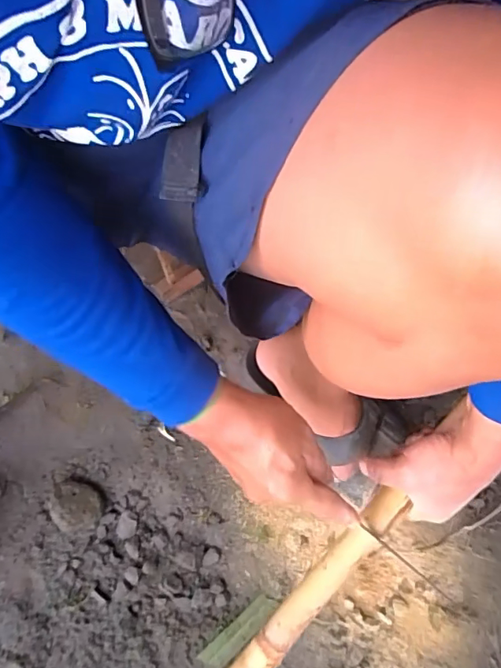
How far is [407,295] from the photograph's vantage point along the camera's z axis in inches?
7.52

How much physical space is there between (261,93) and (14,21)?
0.115 meters

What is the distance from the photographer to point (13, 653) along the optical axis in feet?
1.804

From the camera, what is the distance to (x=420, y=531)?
57.9 cm

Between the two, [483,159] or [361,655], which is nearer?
[483,159]

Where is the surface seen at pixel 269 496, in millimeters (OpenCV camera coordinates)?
(16, 130, 396)

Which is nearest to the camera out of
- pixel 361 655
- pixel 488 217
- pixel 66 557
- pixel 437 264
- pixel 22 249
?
pixel 488 217

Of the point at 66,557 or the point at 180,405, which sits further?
the point at 66,557

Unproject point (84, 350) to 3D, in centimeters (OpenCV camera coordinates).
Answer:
(-11.0, 1.1, 33.4)

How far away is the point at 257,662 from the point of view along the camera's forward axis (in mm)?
446

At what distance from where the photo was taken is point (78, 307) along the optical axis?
0.314m

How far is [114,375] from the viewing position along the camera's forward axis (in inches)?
13.70

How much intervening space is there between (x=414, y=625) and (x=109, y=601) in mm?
345

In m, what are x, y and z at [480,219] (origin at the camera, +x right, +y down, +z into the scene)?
(0.071, -0.035, 0.149)

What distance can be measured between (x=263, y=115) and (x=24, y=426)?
54.9cm

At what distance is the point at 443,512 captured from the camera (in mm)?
456

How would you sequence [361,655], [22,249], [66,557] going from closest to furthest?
1. [22,249]
2. [361,655]
3. [66,557]

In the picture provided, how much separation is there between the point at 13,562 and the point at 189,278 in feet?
1.342

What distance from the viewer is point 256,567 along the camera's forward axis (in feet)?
1.881

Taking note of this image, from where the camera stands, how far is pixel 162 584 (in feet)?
1.890

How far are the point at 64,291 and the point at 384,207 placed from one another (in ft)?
0.682

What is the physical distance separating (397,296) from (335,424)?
1.152 ft

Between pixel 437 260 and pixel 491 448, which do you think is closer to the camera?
pixel 437 260
